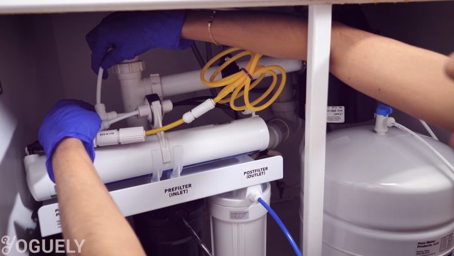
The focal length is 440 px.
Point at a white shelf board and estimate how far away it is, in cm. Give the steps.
Position in the image: (178, 187)
Edges: (39, 221), (282, 164)
Span in pixels = √((282 − 39)² + (221 − 164)²) = 250 px
Physical span ≈ 32.7 cm
Depth = focal length × physical span ÷ span in pixels = 440 × 32.7 ÷ 250 = 57.6 cm
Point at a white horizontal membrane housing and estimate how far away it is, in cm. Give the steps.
Position in the image: (144, 152)
Edges: (27, 181), (268, 132)
Span in pixels = √((268 − 27)² + (181 − 132)²) = 246 px
Physical span ≈ 32.5 cm
Depth = focal length × physical span ÷ span in pixels = 440 × 32.5 ÷ 246 = 58.1 cm
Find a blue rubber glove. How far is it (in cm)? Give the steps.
Position in the image: (134, 36)
Edges: (89, 46), (182, 22)
Span in pixels = √((182 − 89)² + (46 − 22)²) = 96 px
Physical span ≈ 12.3 cm
Depth = focal length × physical span ÷ span in pixels = 440 × 12.3 ÷ 96 = 56.4 cm
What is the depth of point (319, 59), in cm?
47.8
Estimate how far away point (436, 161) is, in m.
0.58
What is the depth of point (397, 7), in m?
0.82
